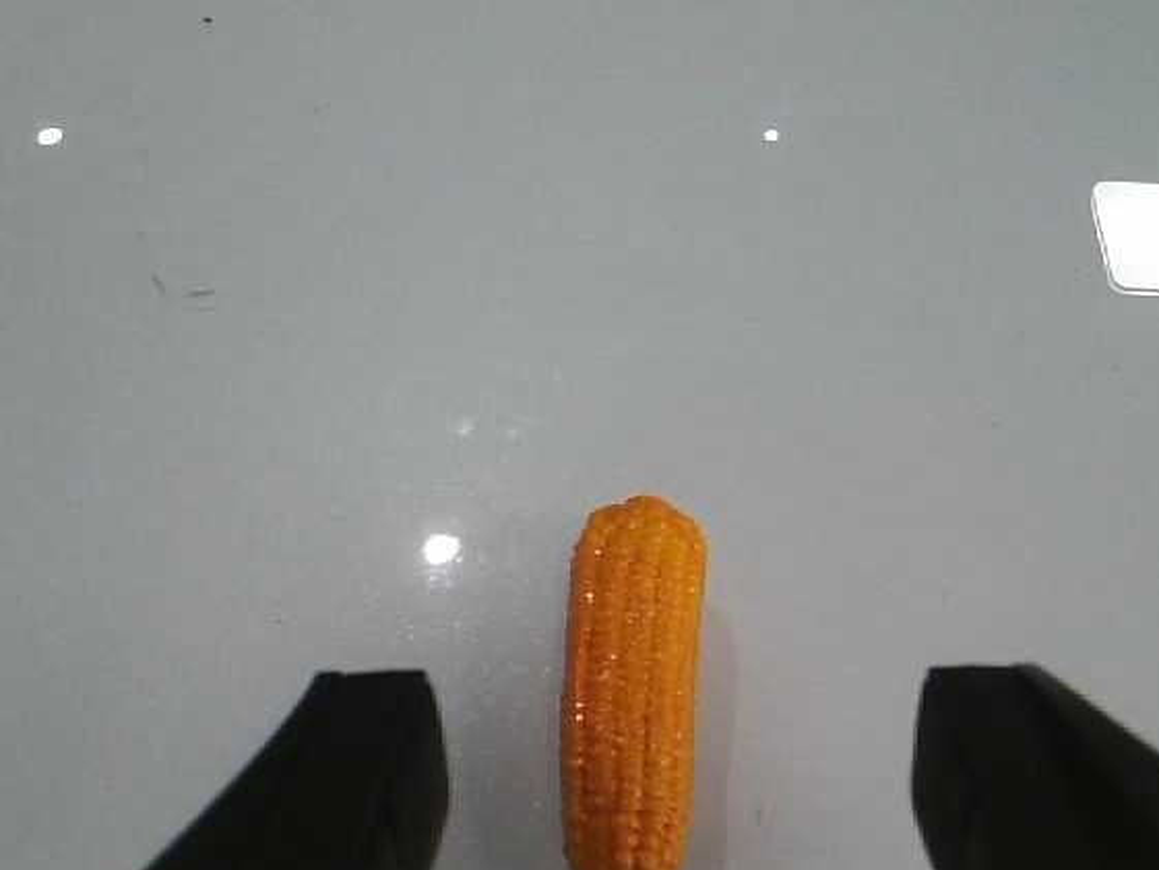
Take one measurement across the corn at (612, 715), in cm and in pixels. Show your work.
True size ≈ 3.9 cm
Edges: (562, 712), (692, 720)
Apparent size = √((692 - 562)² + (720 - 712)²) = 130 px
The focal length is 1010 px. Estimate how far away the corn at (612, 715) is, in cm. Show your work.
Distance from the camera = focal length · true size / apparent size = 1010 · 3.9 / 130 = 30.3 cm
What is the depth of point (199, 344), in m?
0.442
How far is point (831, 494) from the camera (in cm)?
39.5
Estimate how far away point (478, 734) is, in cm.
34.2
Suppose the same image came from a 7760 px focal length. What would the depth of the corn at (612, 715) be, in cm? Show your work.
Distance from the camera = focal length · true size / apparent size = 7760 · 3.9 / 130 = 232.8 cm
